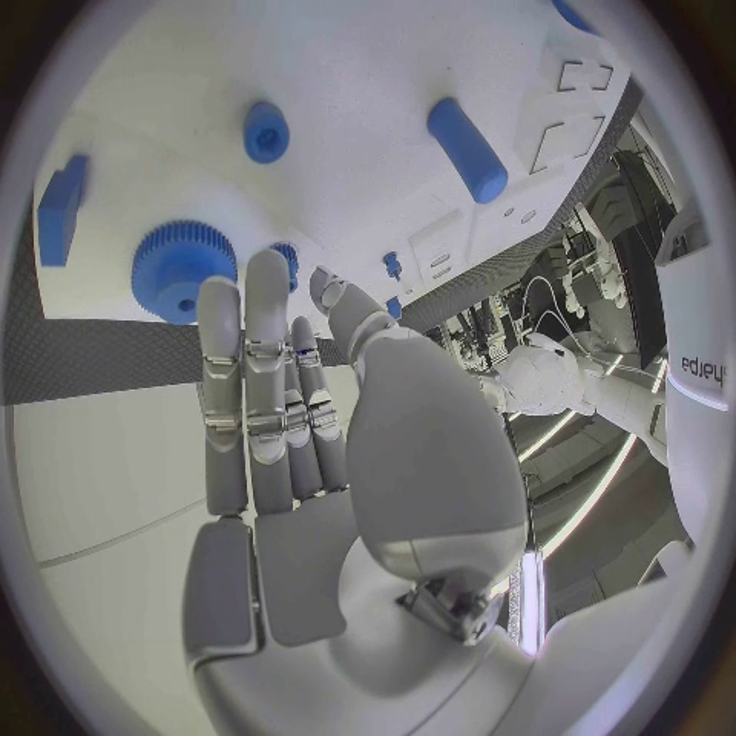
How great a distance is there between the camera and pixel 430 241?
0.588 ft

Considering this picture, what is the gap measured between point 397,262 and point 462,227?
74 millimetres

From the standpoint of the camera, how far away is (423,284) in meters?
0.270

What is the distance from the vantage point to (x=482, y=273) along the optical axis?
0.340m

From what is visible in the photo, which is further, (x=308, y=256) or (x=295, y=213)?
(x=308, y=256)

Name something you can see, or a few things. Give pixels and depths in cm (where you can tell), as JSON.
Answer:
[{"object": "blue gear", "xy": [184, 269], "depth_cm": 7.8}, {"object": "blue peg", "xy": [266, 134]}, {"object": "thick cylinder", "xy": [466, 149], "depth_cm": 5.7}]

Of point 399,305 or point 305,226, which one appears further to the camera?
point 399,305

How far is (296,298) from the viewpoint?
0.599 feet

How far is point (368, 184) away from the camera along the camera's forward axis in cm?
10.3

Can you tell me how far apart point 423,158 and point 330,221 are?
0.216ft

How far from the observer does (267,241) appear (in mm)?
111

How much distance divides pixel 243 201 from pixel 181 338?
4.71 inches

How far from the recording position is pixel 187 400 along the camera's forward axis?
823 mm

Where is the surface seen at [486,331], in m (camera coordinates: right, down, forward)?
(0.482, -0.109, 0.709)

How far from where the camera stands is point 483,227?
0.180 meters

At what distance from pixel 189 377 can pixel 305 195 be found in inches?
9.03

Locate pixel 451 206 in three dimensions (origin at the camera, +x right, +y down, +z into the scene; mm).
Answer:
(74, -106, 141)
